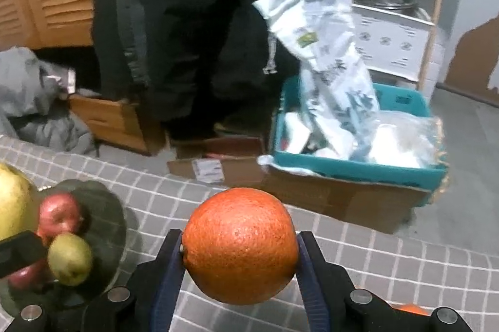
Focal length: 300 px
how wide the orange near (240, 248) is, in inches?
1.6 in
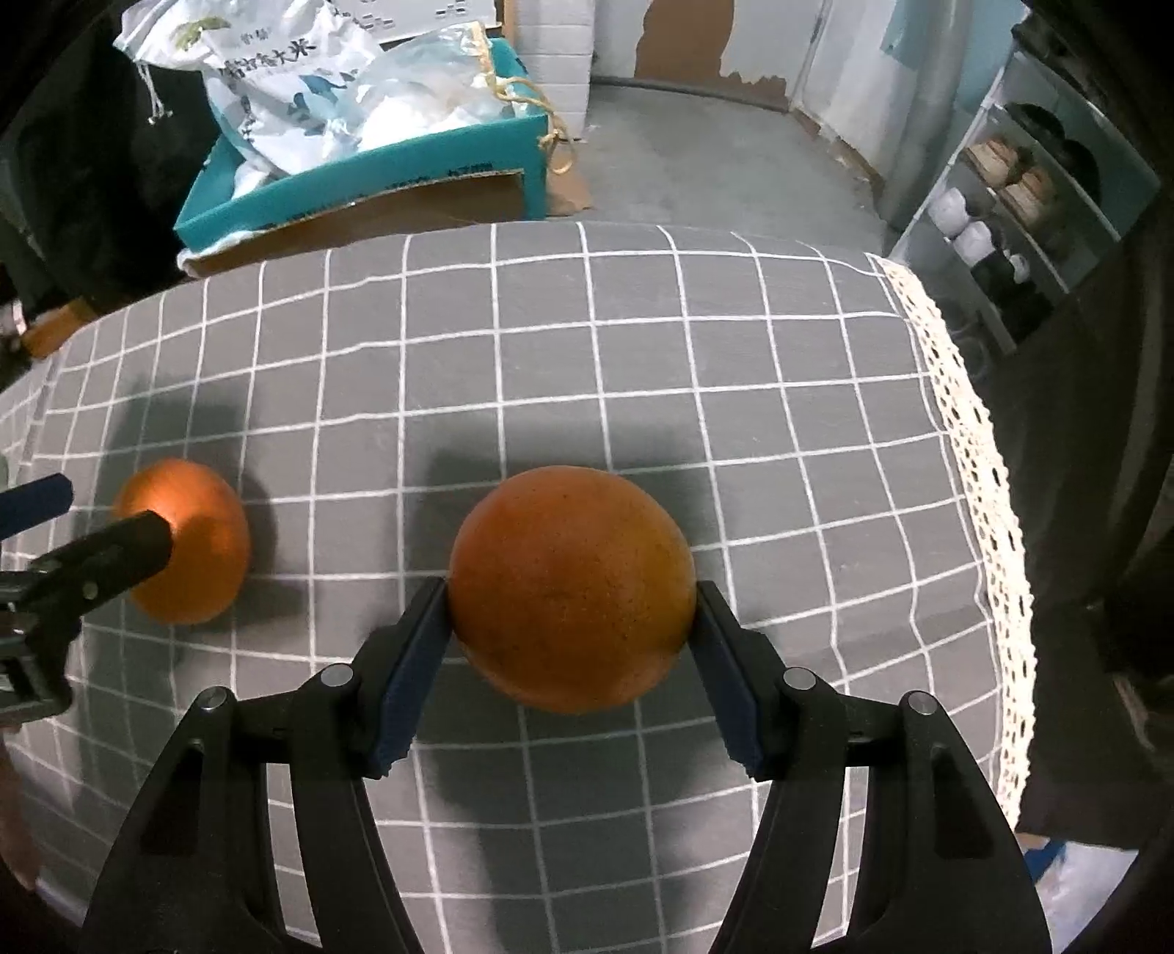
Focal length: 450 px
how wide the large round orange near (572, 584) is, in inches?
2.3 in
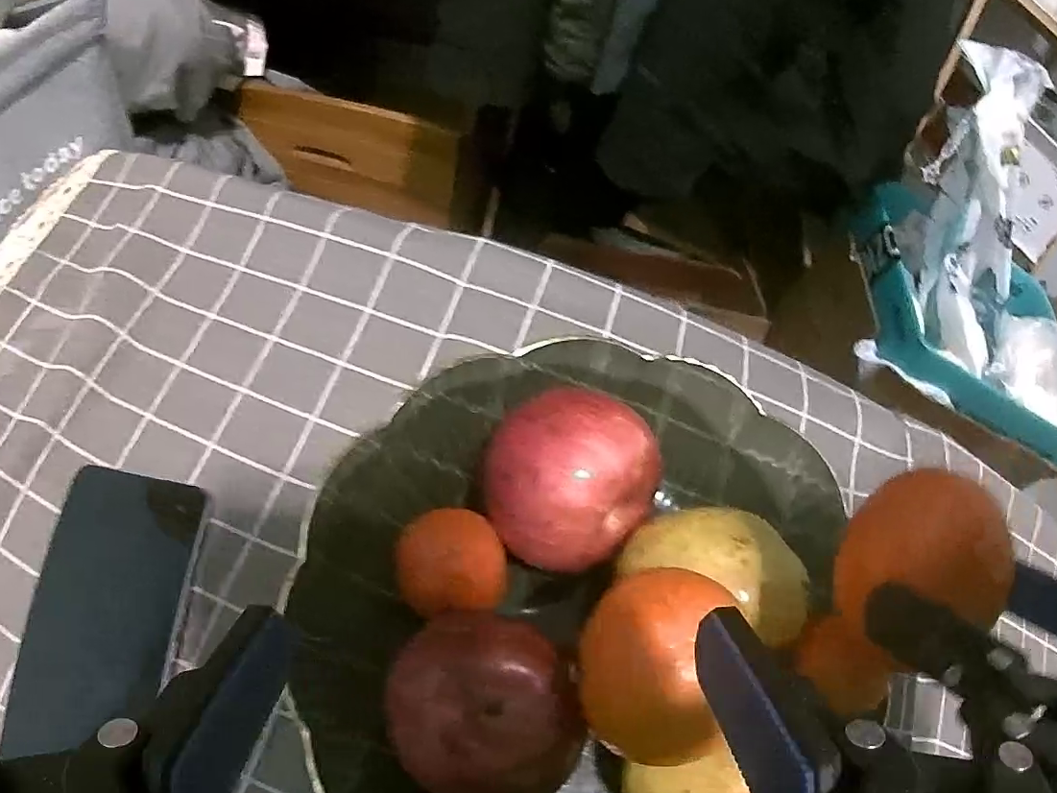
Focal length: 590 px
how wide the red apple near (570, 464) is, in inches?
2.7 in
